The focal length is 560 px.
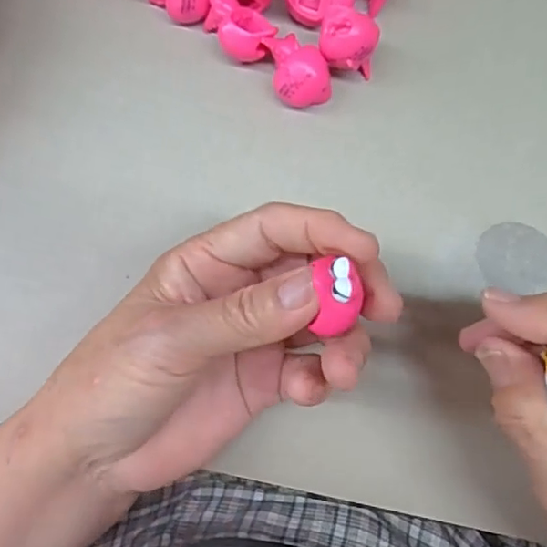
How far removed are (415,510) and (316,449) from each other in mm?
51

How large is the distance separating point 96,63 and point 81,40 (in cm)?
1.4

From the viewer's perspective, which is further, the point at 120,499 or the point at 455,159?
the point at 455,159

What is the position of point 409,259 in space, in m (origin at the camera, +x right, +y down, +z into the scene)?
(0.063, -0.007, 0.258)

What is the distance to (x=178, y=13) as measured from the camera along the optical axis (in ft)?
0.828

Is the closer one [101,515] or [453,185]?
[101,515]

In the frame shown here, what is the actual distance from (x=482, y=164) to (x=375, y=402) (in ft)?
0.402

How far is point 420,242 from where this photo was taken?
25.8 centimetres

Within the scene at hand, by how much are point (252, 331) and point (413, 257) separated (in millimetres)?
107

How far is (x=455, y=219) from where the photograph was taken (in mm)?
257

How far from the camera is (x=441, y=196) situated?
0.258 m

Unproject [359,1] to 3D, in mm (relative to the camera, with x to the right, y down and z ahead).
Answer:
(41, -130, 266)

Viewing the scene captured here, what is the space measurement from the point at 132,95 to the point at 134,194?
47 mm

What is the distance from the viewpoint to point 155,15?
26.3cm

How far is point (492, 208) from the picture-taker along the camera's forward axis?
25.8 cm

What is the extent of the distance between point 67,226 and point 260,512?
0.172 m

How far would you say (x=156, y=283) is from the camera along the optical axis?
20.4 centimetres

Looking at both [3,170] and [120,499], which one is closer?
[120,499]

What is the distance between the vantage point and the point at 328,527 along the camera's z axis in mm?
281

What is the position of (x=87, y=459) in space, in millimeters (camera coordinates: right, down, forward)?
(-66, 65, 197)

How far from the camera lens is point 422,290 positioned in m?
0.255
